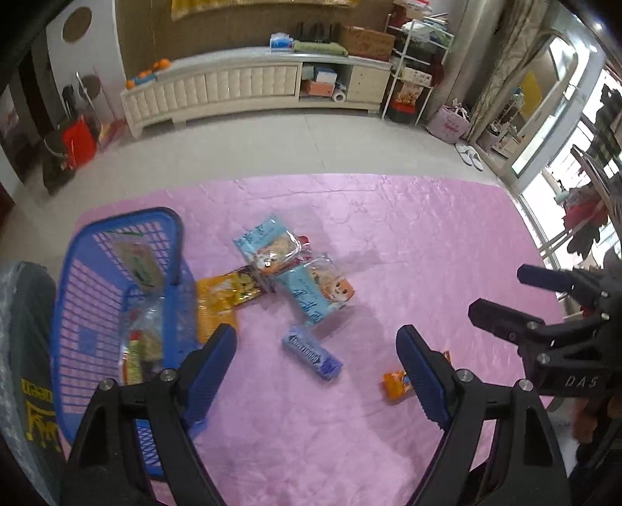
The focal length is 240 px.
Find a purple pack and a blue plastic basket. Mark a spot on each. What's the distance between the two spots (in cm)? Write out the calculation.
Purple pack: at (311, 351), depth ≈ 26.8 cm
Blue plastic basket: at (116, 238), depth ≈ 20.7 cm
Difference in the image plane ≈ 26.5 cm
Depth difference = 26.8 - 20.7 = 6.1 cm
Straight-line distance = sqrt(difference in the image plane^2 + depth difference^2) = sqrt(26.5^2 + 6.1^2) = 27.2 cm
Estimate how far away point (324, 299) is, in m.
0.29
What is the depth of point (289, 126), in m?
1.23
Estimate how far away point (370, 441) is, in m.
0.24
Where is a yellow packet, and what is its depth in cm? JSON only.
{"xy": [222, 296], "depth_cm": 29.5}
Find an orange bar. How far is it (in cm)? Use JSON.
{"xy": [397, 385], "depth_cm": 25.8}
